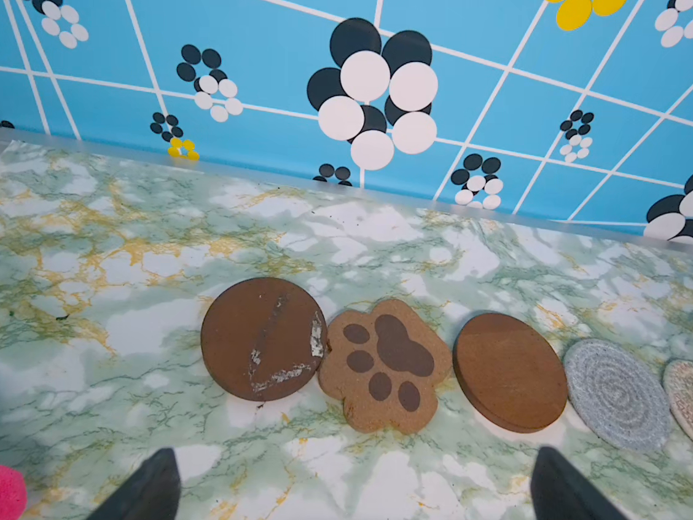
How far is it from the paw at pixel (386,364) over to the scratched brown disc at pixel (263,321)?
Approximately 4.7 inches
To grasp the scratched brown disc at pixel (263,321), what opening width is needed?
Approximately 4.3 inches
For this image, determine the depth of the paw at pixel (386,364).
Approximately 15.0 inches
